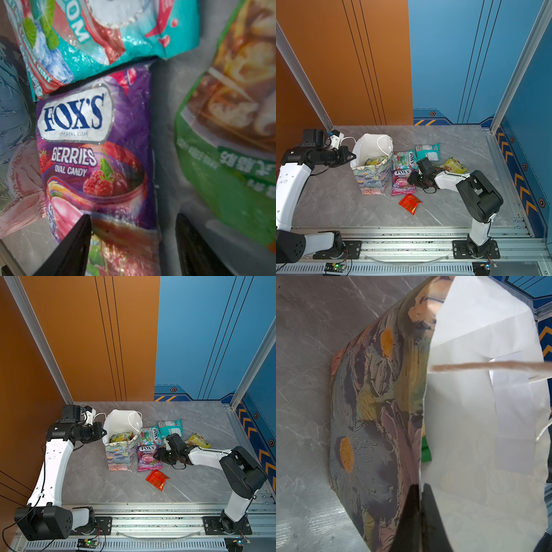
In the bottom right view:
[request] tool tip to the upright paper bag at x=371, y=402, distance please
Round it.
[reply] 0.08 metres, roughly.
